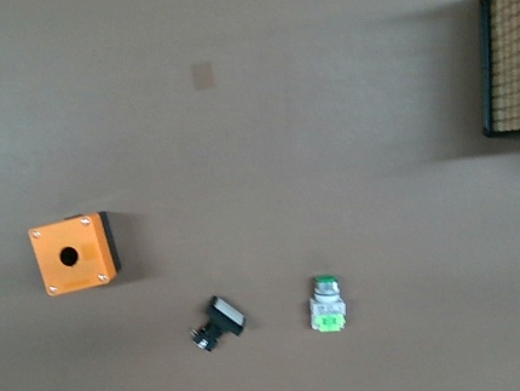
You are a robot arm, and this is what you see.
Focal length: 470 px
gripper aperture needed for the green-capped switch at (328, 308) (metres)? Number only. 0.040
What's the real length of the green-capped switch at (328, 308), longest dimension (metres)? Number only. 0.068
How much distance separates the camera from the orange box at (75, 253) (metres)? Number only. 0.517
How far off is the green-capped switch at (328, 308) from the orange box at (75, 253) (metres)? Number only. 0.296
